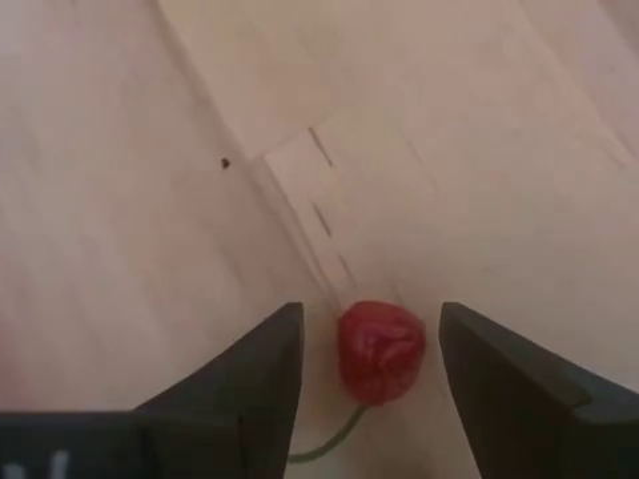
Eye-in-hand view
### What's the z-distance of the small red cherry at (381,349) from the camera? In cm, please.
approx. 10.3 centimetres

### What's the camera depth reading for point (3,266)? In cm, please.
approx. 13.5 centimetres

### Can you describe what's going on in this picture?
A small red fruit-like object with a green stem sits between the two dark fingers of a gripper. Beneath it is a pale, pinkish-beige surface with long seams and a few short dark slits. The picture is somewhat blurry.

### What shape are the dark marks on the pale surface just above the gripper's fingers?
Most of them are short, thin slits, with one small dot off to the side.

